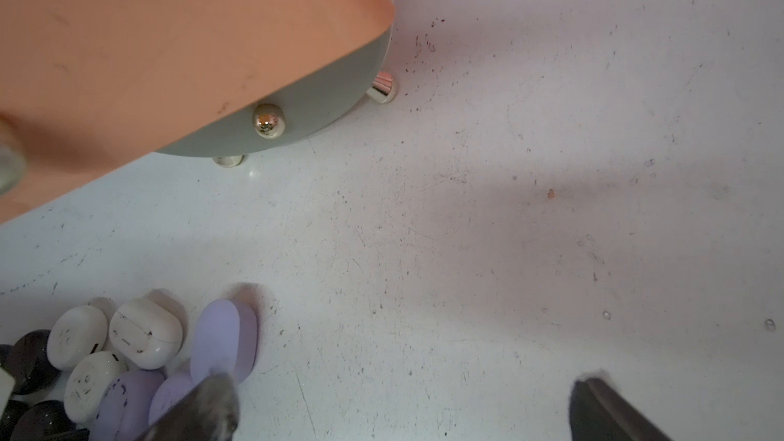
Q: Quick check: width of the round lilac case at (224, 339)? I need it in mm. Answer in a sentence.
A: It's about 50 mm across.
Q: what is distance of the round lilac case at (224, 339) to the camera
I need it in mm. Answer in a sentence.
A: The camera is 253 mm from the round lilac case at (224, 339).
